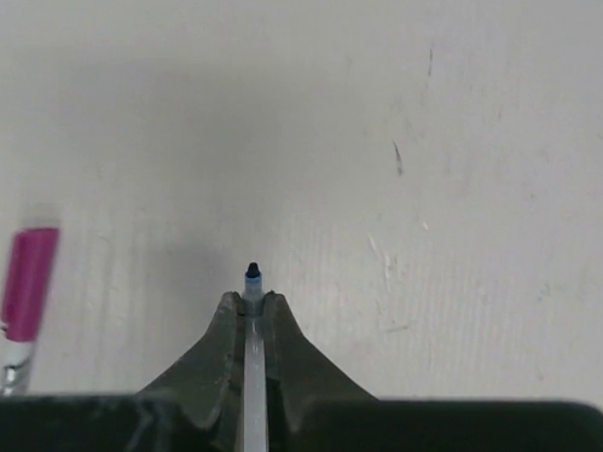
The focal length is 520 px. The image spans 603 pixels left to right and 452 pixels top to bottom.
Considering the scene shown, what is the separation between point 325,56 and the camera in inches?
8.77

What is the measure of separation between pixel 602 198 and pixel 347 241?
12.4cm

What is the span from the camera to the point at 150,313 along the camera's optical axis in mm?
206

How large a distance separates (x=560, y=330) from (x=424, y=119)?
115 mm

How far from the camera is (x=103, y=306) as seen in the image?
202mm

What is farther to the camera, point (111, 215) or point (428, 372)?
point (428, 372)

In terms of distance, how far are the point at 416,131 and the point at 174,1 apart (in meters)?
0.114

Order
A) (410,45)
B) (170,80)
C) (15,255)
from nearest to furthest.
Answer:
(15,255) < (170,80) < (410,45)

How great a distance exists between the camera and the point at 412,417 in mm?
34

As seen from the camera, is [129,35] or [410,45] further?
[410,45]

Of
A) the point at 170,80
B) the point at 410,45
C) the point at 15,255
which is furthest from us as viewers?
the point at 410,45

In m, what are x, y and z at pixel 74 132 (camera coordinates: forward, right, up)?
(0.200, -0.090, 0.037)

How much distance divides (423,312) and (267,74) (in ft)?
0.399

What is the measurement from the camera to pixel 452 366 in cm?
23.4

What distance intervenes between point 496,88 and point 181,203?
147mm

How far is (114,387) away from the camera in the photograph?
0.665 ft

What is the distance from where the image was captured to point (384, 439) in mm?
33

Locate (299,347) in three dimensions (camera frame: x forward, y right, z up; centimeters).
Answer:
(10.2, -0.1, -2.4)

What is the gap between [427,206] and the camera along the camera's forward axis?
232mm

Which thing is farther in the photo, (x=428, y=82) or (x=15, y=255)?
(x=428, y=82)

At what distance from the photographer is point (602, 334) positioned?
25.0 cm

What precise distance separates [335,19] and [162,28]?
7.2cm

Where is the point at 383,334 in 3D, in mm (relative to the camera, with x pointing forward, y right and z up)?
(227, 35, -47)
